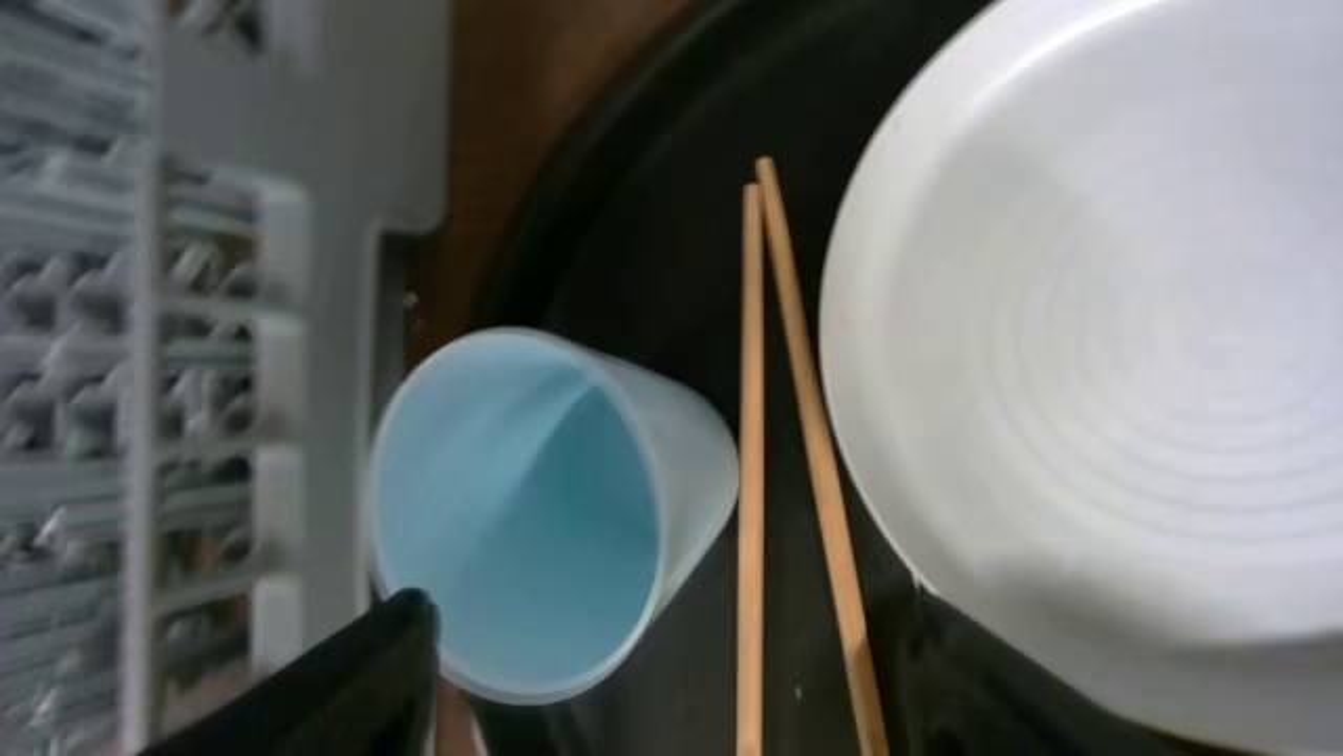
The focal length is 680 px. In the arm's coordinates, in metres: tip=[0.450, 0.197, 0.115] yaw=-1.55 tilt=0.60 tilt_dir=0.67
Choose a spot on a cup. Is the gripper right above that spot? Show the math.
Cup: at (552, 475)
Spot straight below the gripper: (814, 510)
Error right in the image ≈ -0.069 m
Error up in the image ≈ 0.010 m
Image right, in the arm's axes = (cos(yaw), sin(yaw)) = (cos(-1.55), sin(-1.55)) = (0.021, -1.000)
Image up, in the arm's axes = (-sin(yaw), cos(yaw)) = (1.000, 0.021)
Move = error right × image right + error up × image up = -0.069 × (0.021, -1.000) + 0.010 × (1.000, 0.021) = (0.009, 0.069) m
Goal = tip + move = (0.450, 0.197) + (0.009, 0.069) = (0.459, 0.266) m
Length of the move = √(0.009² + 0.069²) = 0.070 m
Lined up (within 0.02 m)? 0.070 ≥ 0.02, so no
